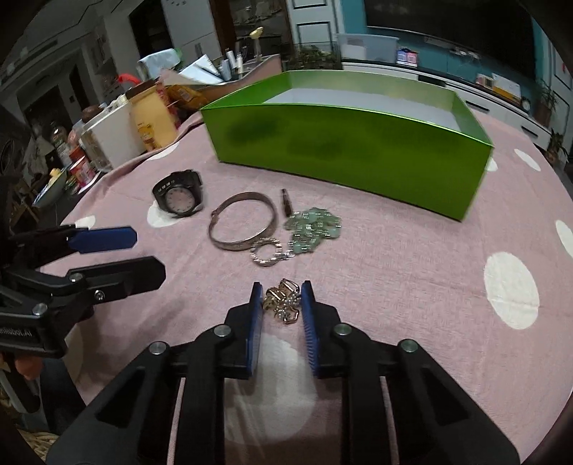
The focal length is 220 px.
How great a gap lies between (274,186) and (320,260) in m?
0.092

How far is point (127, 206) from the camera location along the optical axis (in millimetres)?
236

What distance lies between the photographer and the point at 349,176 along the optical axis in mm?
177

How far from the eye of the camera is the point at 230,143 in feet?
0.725

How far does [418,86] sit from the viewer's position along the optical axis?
216mm

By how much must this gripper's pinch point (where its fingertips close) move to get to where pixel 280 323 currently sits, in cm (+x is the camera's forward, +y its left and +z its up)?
(-1.0, 0.3, -1.6)

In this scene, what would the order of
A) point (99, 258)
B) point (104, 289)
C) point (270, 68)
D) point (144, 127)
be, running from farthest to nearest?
1. point (270, 68)
2. point (144, 127)
3. point (99, 258)
4. point (104, 289)

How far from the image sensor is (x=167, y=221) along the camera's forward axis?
0.648 feet

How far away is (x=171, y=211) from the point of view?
0.632 feet

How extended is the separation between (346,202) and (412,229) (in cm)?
5.9

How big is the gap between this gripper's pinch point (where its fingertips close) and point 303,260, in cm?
2.7

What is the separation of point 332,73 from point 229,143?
20.9 centimetres

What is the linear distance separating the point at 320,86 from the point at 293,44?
1974 millimetres

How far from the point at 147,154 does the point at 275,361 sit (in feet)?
1.266

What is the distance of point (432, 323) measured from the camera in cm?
10.0

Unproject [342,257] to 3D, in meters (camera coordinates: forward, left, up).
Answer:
(0.142, -0.039, -0.017)

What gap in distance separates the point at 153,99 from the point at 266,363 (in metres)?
0.420

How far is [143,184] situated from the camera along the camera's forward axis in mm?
266

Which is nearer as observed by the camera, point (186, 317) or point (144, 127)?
point (186, 317)

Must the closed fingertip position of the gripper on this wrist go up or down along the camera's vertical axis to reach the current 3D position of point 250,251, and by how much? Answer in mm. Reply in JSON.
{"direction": "up", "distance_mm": 23}

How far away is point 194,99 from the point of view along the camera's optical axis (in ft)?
1.273

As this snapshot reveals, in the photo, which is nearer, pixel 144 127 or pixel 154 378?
pixel 154 378

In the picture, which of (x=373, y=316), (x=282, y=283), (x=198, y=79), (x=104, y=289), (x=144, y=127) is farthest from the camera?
(x=198, y=79)

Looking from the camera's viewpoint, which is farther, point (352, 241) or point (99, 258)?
point (99, 258)

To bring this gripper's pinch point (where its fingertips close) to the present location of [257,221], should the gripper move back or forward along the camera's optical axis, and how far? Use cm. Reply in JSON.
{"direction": "forward", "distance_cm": 4.7}

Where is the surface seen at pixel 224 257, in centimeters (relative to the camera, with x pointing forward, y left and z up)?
(15.8, 4.4, -1.9)

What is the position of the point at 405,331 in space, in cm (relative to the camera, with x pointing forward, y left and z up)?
(10.2, -6.9, -5.6)
